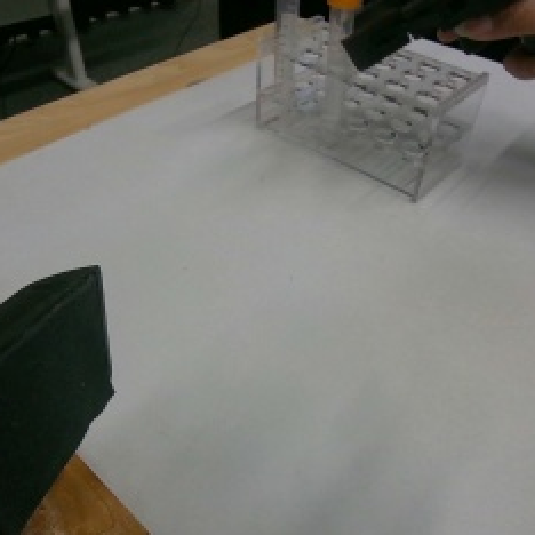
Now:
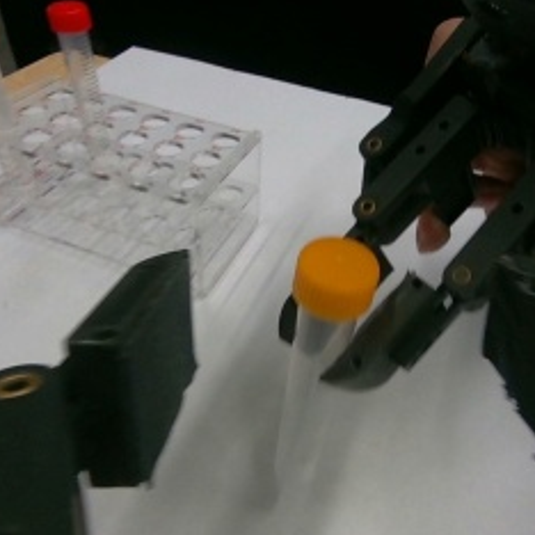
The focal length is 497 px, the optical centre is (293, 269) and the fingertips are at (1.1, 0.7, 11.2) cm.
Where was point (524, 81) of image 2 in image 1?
out of view
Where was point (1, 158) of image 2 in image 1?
[276, 71]
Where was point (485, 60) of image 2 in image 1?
out of view
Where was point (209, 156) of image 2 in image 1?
[444, 87]
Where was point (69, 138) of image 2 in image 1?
[332, 61]
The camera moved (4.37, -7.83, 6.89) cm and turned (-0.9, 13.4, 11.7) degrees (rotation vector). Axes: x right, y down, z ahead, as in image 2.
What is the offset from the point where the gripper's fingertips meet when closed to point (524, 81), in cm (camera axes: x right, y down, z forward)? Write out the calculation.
Match in image 1: out of view, so can't triangulate
Depth by eye ~ 14.7 cm
Right of the camera = (x - centre x) * depth / focal length = (524 - 293) * 14.7 / 497 = 6.8 cm
Down from the camera = (y - centre y) * depth / focal length = (81 - 269) * 14.7 / 497 = -5.6 cm
Offset = (right, down, depth) - fingertips = (6.8, -5.6, 14.7) - (1.1, 0.7, 11.2) = (5.7, -6.3, 3.5) cm
Between the fingers? no
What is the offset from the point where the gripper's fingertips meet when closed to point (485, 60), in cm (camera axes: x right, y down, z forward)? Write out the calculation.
Match in image 1: out of view, so can't triangulate
Depth by eye ~ 15.2 cm
Right of the camera = (x - centre x) * depth / focal length = (485 - 293) * 15.2 / 497 = 5.9 cm
Down from the camera = (y - centre y) * depth / focal length = (60 - 269) * 15.2 / 497 = -6.4 cm
Offset = (right, down, depth) - fingertips = (5.9, -6.4, 15.2) - (1.1, 0.7, 11.2) = (4.8, -7.1, 4.0) cm
Between the fingers? no
